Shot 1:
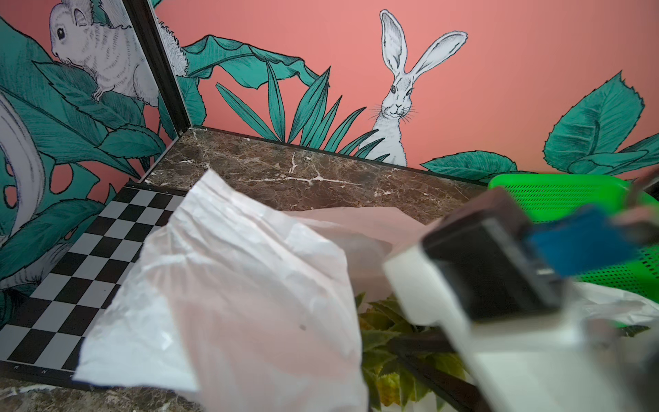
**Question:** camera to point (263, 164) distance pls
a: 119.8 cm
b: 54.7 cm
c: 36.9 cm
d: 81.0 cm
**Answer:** b: 54.7 cm

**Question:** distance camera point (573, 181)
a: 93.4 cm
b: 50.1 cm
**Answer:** b: 50.1 cm

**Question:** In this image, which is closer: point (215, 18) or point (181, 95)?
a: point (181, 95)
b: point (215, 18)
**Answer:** b: point (215, 18)

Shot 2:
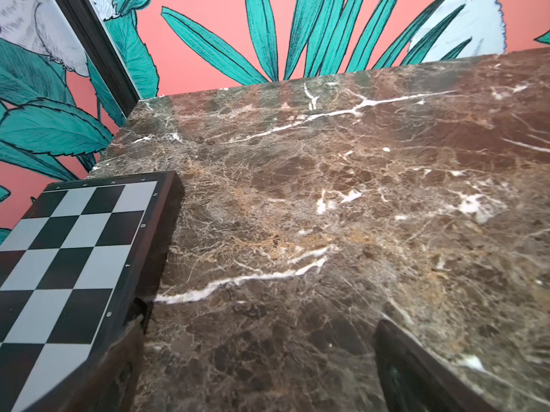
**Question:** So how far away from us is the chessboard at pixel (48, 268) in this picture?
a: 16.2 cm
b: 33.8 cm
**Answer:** a: 16.2 cm

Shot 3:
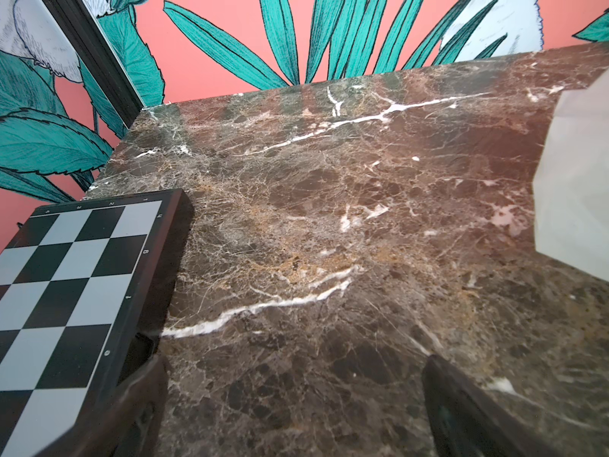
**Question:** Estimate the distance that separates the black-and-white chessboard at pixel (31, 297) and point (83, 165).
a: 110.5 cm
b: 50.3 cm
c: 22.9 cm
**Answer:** c: 22.9 cm

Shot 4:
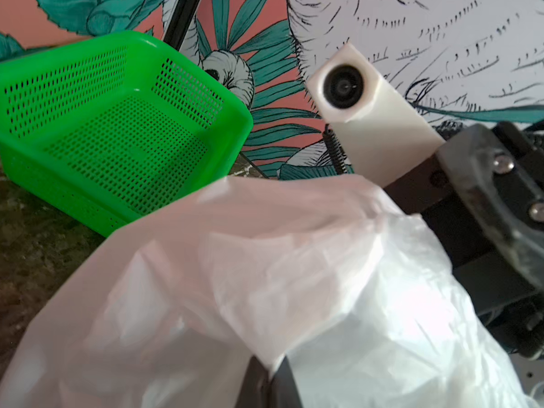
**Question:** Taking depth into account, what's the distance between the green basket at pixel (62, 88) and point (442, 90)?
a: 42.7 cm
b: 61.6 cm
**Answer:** b: 61.6 cm

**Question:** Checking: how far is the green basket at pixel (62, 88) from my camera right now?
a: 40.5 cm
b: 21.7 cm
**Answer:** a: 40.5 cm

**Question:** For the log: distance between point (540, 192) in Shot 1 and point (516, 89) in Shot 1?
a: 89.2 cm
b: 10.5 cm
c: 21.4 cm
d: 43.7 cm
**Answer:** c: 21.4 cm

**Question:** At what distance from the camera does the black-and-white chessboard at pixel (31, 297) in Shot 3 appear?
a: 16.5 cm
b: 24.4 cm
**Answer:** a: 16.5 cm

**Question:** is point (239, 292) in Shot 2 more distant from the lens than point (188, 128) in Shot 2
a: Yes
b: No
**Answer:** b: No

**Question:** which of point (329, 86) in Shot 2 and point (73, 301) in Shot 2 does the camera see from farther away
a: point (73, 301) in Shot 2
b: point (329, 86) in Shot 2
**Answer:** b: point (329, 86) in Shot 2

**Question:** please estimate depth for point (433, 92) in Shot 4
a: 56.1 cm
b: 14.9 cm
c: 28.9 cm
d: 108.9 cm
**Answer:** a: 56.1 cm

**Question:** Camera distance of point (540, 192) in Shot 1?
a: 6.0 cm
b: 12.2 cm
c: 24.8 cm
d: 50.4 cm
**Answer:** d: 50.4 cm

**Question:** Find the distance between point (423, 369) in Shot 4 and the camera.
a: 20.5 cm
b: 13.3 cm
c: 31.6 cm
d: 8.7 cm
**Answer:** d: 8.7 cm

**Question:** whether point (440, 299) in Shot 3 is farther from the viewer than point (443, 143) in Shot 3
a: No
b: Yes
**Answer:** a: No

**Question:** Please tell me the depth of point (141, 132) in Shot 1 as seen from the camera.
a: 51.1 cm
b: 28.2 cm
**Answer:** a: 51.1 cm

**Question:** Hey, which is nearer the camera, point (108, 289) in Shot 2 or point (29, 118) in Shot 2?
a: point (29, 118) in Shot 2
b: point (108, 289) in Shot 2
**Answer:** b: point (108, 289) in Shot 2

